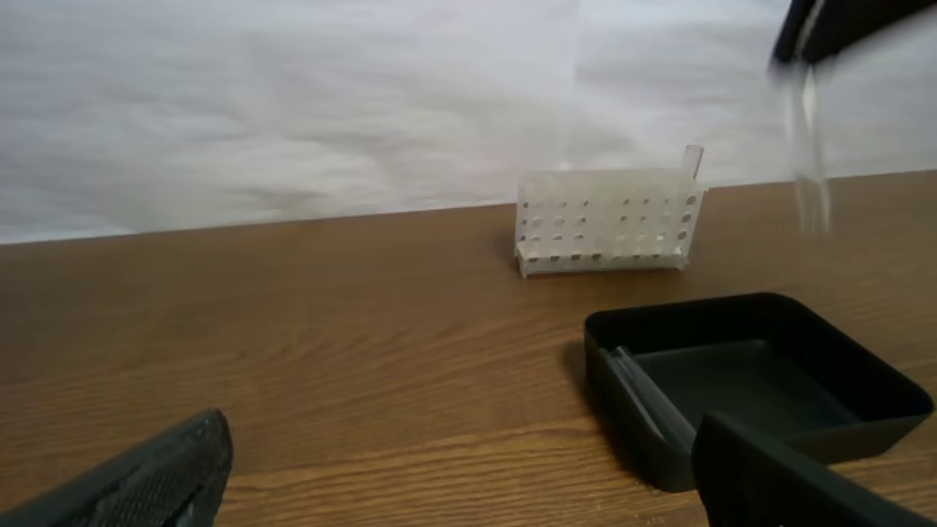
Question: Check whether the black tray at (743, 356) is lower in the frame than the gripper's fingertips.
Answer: No.

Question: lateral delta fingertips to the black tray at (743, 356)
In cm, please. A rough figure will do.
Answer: The side offset from the fingertips to the black tray works out to 22 centimetres right.

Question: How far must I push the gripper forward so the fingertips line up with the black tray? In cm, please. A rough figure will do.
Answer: To be level with the black tray, the gripper must still advance 24 centimetres.

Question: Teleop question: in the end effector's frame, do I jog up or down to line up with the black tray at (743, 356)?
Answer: In the gripper frame, pointing straight at the black tray at (743, 356) requires the gripper to move down.

